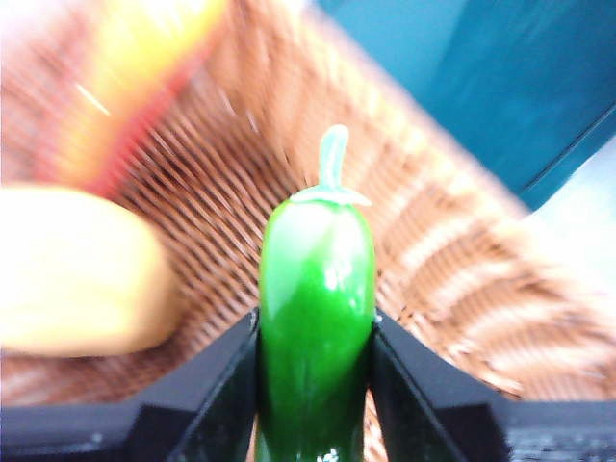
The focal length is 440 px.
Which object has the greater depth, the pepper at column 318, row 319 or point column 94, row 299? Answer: point column 94, row 299
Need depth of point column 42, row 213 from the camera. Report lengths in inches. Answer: ~6.3 in
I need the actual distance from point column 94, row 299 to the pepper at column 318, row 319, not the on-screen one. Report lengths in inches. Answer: ~4.0 in
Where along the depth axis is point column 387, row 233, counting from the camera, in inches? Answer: ~7.6 in
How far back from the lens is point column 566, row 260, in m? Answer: ~0.155 m
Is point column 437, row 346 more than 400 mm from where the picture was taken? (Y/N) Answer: N
